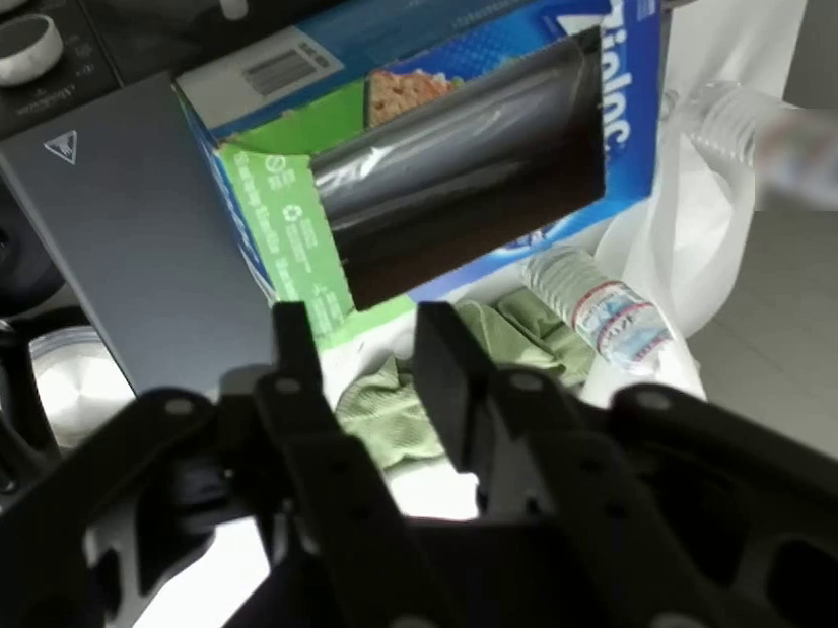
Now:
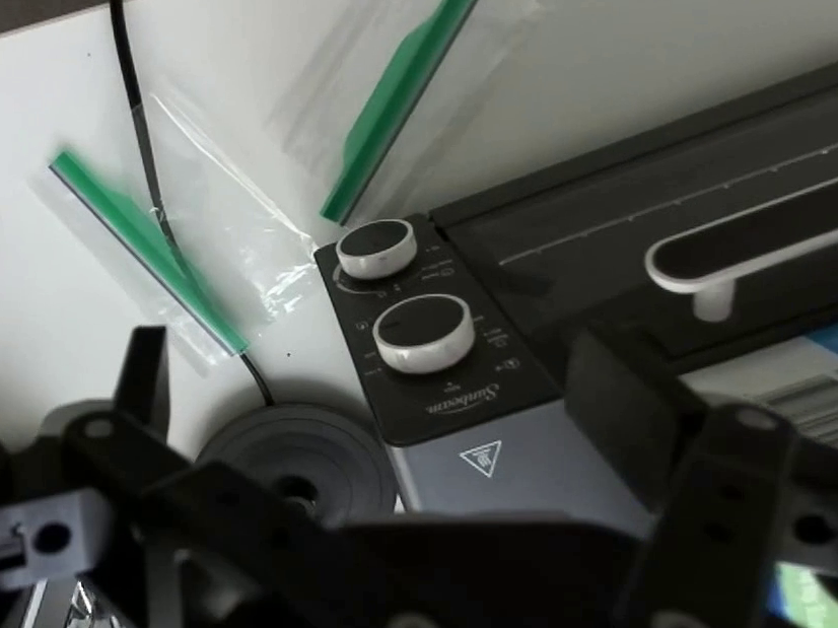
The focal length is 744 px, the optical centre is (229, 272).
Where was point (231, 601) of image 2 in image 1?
on the gripper
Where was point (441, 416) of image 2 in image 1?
[27, 115]
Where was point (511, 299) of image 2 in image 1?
[106, 21]
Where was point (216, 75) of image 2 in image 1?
out of view
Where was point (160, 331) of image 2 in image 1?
moved
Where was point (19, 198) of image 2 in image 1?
out of view
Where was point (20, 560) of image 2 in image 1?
on the gripper
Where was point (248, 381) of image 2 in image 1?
out of view
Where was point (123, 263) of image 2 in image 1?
out of view
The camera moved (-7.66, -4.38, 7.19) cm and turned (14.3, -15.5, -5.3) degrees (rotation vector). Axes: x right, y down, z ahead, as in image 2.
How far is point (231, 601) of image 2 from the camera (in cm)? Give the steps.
Same point in image 1: it moves with the camera, so can't triangulate
Depth ≈ 8.3 cm
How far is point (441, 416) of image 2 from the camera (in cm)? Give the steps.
Same point in image 1: (27, 115)
Lens distortion: small
Corrected for the turn = (27, 115) rotated by (-14.3, 15.5, 5.3) degrees = (242, 298)
Parallax in x = 242 − 441 = -199 px
Pixels from centre = 242 − 229 = 13 px
Depth = (focal length × move right − pixels from centre × move ahead) / parallax = (744 × (-7.66) − 13 × 7.19) / (-199) = (-5699.04 − 93.47) / (-199) = -5792.51 / (-199) = 29.1 cm
